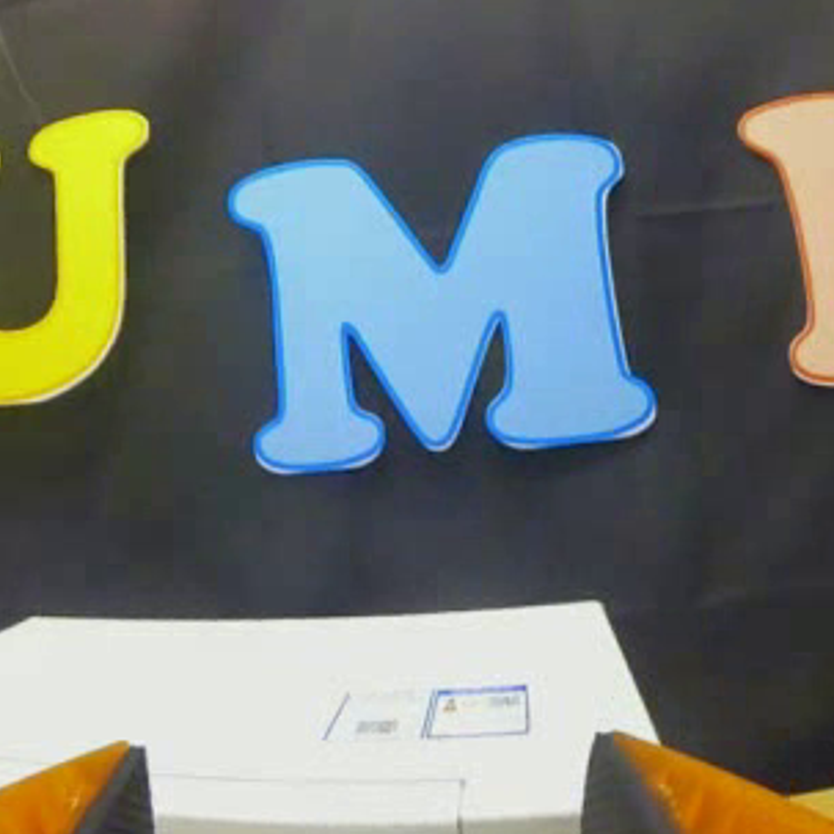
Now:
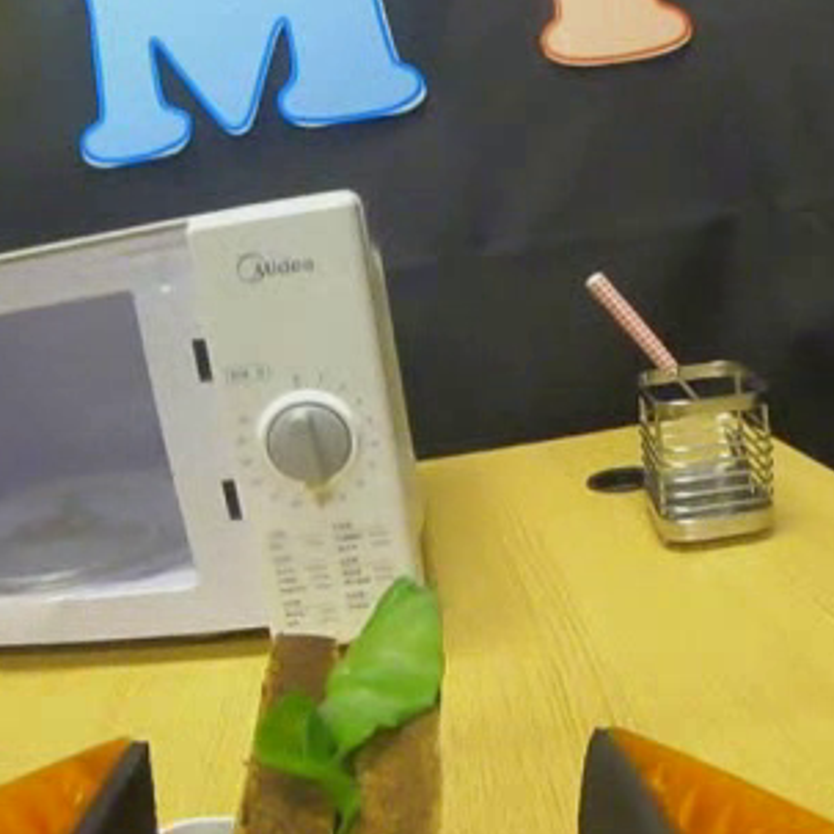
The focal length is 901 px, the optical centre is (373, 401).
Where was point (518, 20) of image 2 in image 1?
[764, 321]
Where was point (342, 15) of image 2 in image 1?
[569, 312]
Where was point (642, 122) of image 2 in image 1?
out of view
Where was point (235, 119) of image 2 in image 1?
[436, 434]
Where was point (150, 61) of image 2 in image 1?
[341, 352]
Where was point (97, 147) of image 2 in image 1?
[274, 450]
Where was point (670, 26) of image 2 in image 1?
out of view
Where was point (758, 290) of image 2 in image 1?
out of view
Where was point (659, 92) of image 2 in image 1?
out of view
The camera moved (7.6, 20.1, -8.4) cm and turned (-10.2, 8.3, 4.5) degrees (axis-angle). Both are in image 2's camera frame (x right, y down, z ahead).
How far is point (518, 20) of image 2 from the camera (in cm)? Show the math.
In image 1: (764, 321)
Lens distortion: too large to triangulate
Depth by eye ≈ 79.9 cm
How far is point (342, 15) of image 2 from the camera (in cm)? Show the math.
In image 1: (569, 312)
Lens distortion: too large to triangulate
Depth by eye ≈ 80.1 cm
